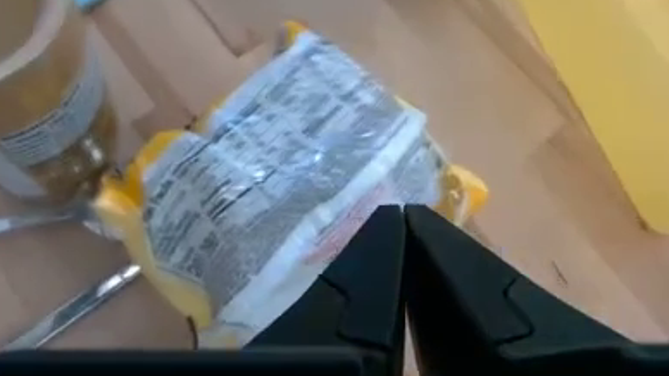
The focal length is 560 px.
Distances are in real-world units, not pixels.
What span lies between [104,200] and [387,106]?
10.8 centimetres

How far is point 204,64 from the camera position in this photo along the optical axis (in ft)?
0.881

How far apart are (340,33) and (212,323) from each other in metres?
0.164

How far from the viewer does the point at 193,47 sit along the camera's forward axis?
0.883 feet

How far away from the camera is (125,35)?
0.867ft

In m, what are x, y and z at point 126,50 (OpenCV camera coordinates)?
(-0.097, -0.064, 0.262)

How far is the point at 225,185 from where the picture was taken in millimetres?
194

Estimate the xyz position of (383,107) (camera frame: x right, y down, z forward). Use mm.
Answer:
(18, -30, 205)

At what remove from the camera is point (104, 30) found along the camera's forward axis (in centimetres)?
26.2

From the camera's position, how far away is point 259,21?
28.0 centimetres

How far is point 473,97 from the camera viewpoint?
0.294 metres

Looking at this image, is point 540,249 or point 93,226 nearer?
point 93,226

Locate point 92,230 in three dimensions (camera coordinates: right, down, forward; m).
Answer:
(-0.100, 0.017, 0.239)

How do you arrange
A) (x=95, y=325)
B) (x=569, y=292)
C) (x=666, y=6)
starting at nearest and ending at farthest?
(x=95, y=325) < (x=569, y=292) < (x=666, y=6)

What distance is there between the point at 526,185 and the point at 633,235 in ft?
0.212

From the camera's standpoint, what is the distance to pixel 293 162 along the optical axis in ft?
0.645

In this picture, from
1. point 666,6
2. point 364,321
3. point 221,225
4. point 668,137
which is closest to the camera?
point 364,321

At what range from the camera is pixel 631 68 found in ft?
0.849

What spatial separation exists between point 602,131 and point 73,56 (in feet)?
0.845

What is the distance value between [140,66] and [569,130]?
22.5 centimetres

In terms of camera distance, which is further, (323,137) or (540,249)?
(540,249)

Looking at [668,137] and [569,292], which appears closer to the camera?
[668,137]

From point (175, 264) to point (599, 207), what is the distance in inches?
8.51
